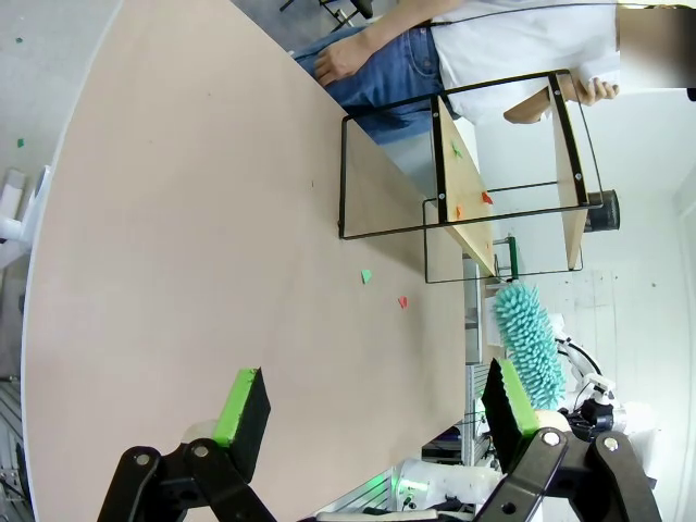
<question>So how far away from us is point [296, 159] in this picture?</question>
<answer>~0.488 m</answer>
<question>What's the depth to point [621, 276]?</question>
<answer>~2.863 m</answer>
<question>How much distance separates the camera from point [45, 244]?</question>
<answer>~0.210 m</answer>
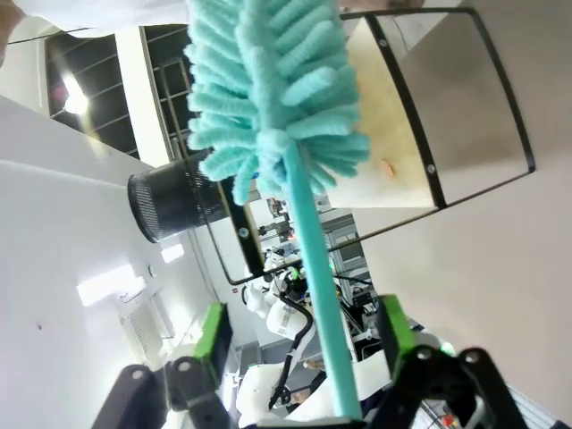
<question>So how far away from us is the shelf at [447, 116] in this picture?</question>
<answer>~0.430 m</answer>
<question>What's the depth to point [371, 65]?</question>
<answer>~0.296 m</answer>
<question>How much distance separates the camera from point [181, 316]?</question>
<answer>~3.995 m</answer>
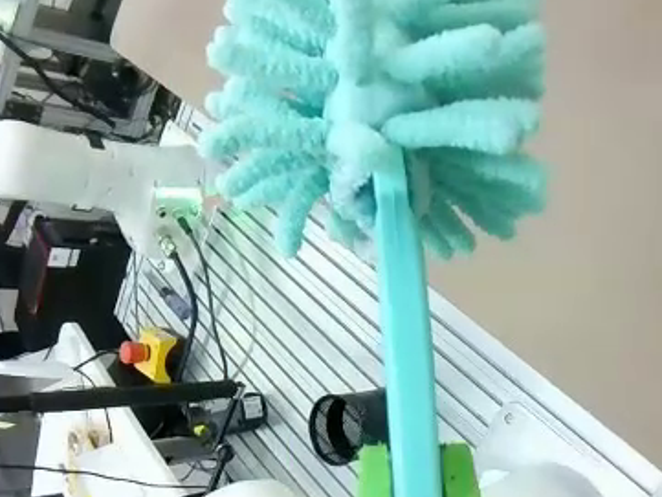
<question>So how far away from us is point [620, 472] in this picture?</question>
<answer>~0.559 m</answer>
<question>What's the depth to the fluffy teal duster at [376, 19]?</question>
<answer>~0.140 m</answer>
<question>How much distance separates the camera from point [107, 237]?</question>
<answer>~2.489 m</answer>
